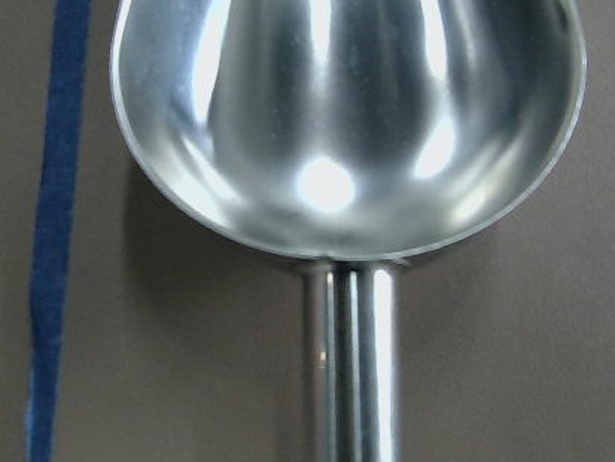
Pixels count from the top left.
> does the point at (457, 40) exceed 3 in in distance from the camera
yes
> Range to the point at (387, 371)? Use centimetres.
15.6 cm
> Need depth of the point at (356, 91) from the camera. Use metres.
0.171 m
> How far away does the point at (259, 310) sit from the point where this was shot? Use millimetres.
180 mm
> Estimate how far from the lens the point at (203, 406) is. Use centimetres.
17.7 cm
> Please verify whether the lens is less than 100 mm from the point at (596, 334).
no
